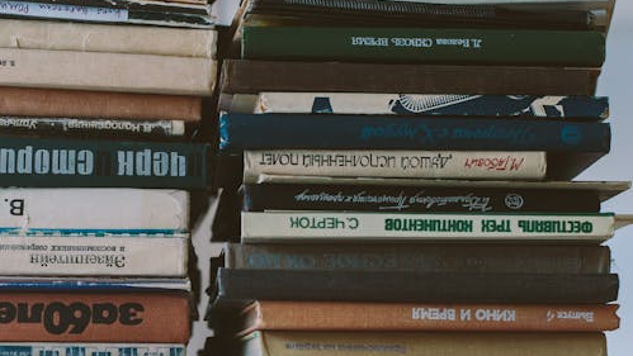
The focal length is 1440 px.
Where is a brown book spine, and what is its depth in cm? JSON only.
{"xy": [433, 317], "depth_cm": 77.5}
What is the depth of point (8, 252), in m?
0.790
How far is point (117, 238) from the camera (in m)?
0.793
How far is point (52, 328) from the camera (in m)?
0.789
